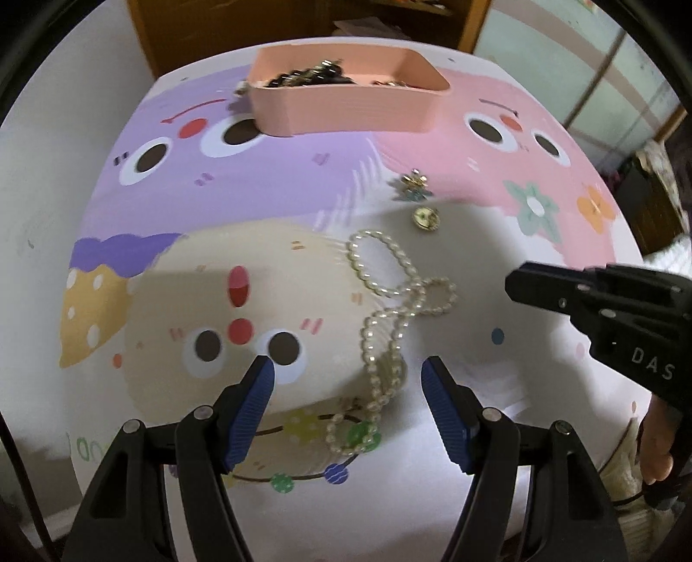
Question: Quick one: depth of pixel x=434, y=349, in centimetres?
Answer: 14 cm.

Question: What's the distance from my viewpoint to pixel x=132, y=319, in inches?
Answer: 5 in.

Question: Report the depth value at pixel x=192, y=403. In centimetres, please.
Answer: 12 cm.

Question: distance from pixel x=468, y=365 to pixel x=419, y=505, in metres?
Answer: 0.09 m.

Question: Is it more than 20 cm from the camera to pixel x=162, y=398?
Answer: Nope.

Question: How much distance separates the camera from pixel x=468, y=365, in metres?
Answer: 0.14 m.

